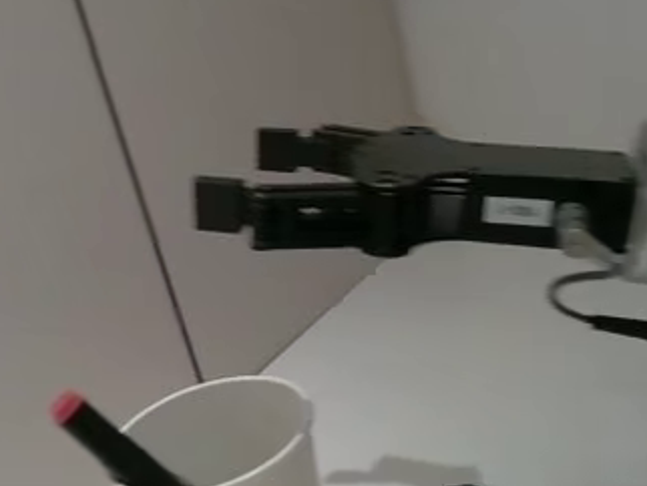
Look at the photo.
point <173, 402> z-depth: 350 millimeters.
depth to point <366, 266>: 738 millimeters.
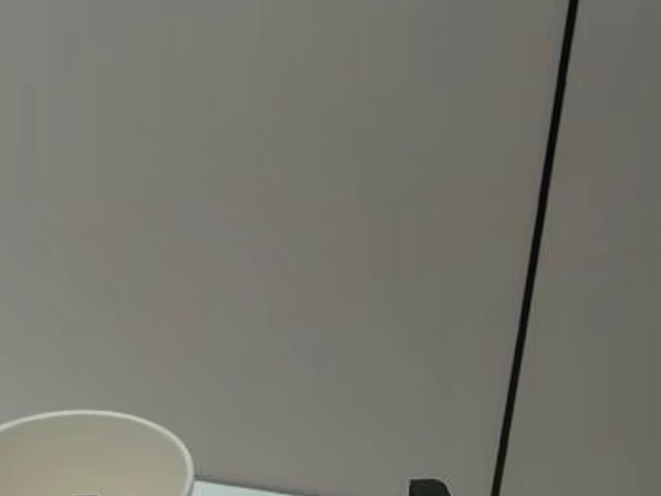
point <216, 55> z-depth: 347 millimeters.
depth to point <237, 50>: 344 millimeters.
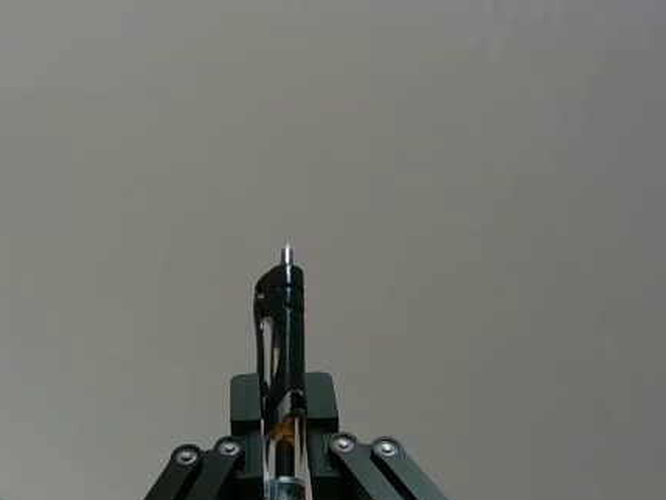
point <194, 199> z-depth: 323 millimeters.
depth to point <374, 145>: 296 millimeters.
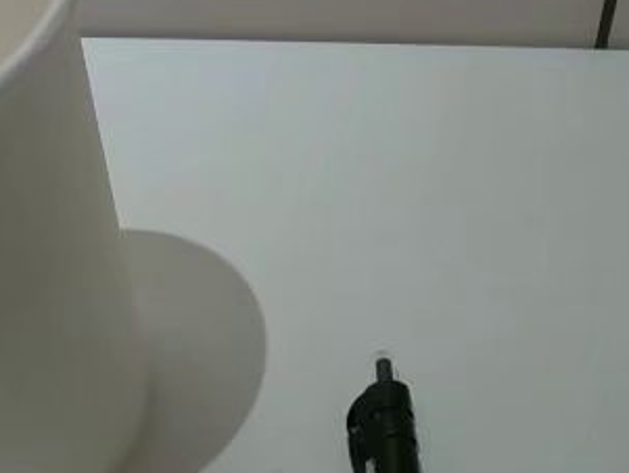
point <210, 101> z-depth: 290 millimeters.
depth to point <205, 197>: 259 millimeters.
